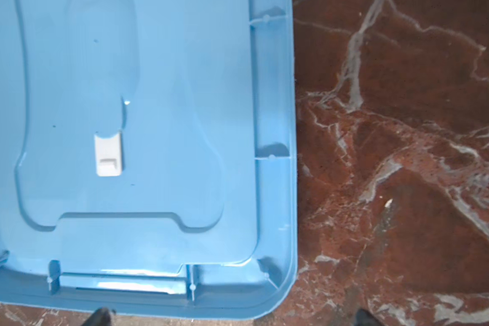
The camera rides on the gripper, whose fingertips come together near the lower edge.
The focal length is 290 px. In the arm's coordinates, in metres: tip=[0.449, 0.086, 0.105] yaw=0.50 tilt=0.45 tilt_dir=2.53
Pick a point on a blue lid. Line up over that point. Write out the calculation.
Blue lid: pixel (110, 24)
Going straight down, the gripper lands at: (253, 234)
Error right in the picture ~ -0.093 m
Error up in the picture ~ 0.126 m
Picture right, in the arm's axes = (cos(yaw), sin(yaw)) = (cos(0.50), sin(0.50)) = (0.878, 0.479)
Picture up, in the arm's axes = (-sin(yaw), cos(yaw)) = (-0.479, 0.878)
Move = error right * picture right + error up * picture up = -0.093 * (0.878, 0.479) + 0.126 * (-0.479, 0.878) = (-0.142, 0.066) m
New position = tip + move = (0.449, 0.086) + (-0.142, 0.066) = (0.307, 0.152) m
Length of the move = sqrt((-0.142)**2 + 0.066**2) = 0.157 m
Lined up before the move (within 0.02 m)? 0.157 >= 0.02, so no
